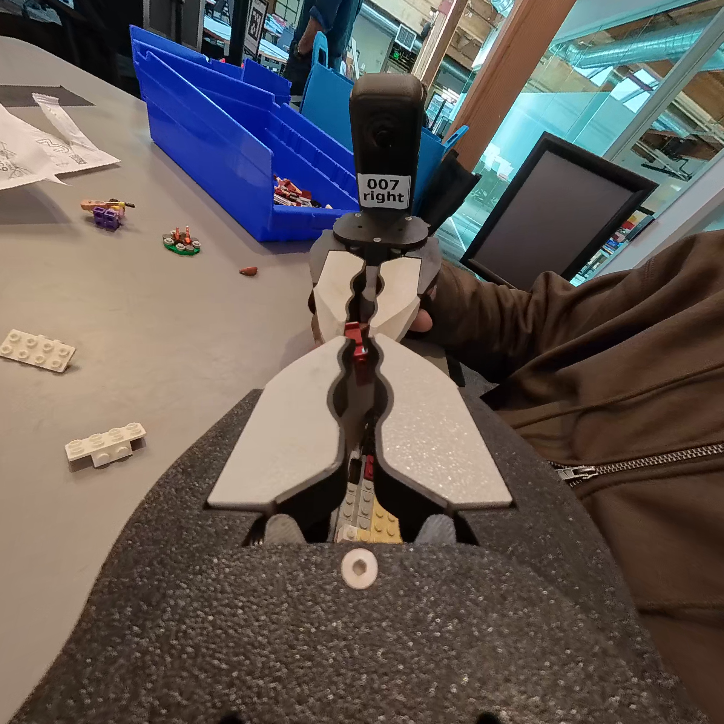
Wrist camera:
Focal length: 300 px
- In this picture, how far from the camera is the spot at (210, 51)? (in centimetres) No need to be exact. Just the number.
= 268
- In this picture, how far from the camera is the spot at (671, 140)? (in centimetres) No need to be exact. Just the number.
= 329
- In this picture, how far from the camera is the spot at (629, 585)? (in centimetres) No need to be exact. Just the number.
= 18
- In this picture, how far from the camera is the spot at (593, 160)? (in centimetres) No need to be exact. Just the number.
= 61
